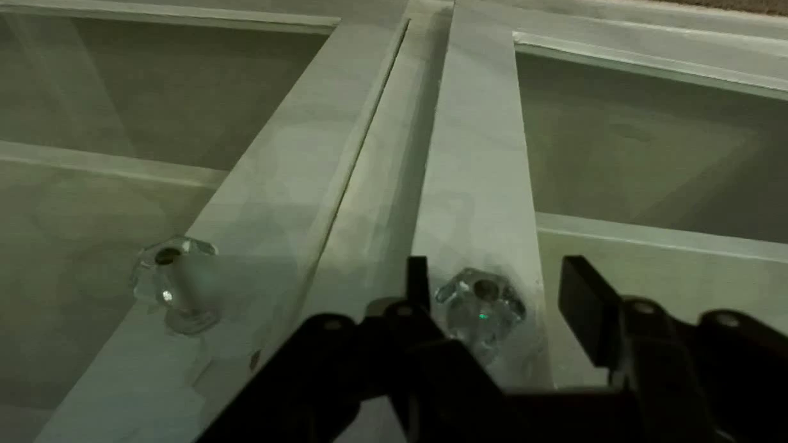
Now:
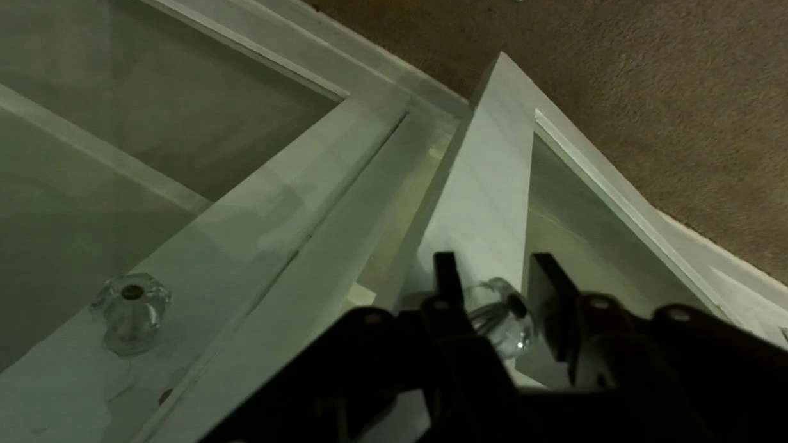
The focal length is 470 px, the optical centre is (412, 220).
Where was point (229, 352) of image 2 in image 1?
[312, 299]
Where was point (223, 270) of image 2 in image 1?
[272, 219]
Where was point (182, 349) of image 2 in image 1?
[256, 307]
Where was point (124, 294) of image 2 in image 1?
[158, 261]
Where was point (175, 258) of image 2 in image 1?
[216, 224]
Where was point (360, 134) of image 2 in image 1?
[368, 50]
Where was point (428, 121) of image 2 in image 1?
[435, 17]
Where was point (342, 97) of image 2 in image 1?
[333, 26]
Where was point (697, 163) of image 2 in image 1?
out of view
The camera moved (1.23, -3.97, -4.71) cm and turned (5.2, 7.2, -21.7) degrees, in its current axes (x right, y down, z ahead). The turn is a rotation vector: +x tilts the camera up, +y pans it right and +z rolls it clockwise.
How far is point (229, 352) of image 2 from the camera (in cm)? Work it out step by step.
In image 1: (312, 299)
Lens distortion: small
Corrected for the turn = (312, 299) rotated by (-5.2, -7.2, 21.7) degrees = (215, 290)
Parallax in y = 290 - 352 = -62 px
Pixels from centre = 290 - 220 = 70 px
Depth = (focal length × move down - pixels from centre × move ahead) / parallax = (470 × (-3.97) - 70 × (-4.71)) / (-62) = (-1865.9 - (-329.7)) / (-62) = -1536.2 / (-62) = 24.8 cm
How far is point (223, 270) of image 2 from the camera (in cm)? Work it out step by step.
In image 1: (272, 219)
Lens distortion: small
Corrected for the turn = (272, 219) rotated by (-5.2, -7.2, 21.7) degrees = (209, 196)
Parallax in y = 196 - 270 = -74 px
Pixels from centre = 196 - 220 = -24 px
Depth = (focal length × move down - pixels from centre × move ahead) / parallax = (470 × (-3.97) - (-24) × (-4.71)) / (-74) = (-1865.9 - 113.04) / (-74) = -1978.94 / (-74) = 26.7 cm
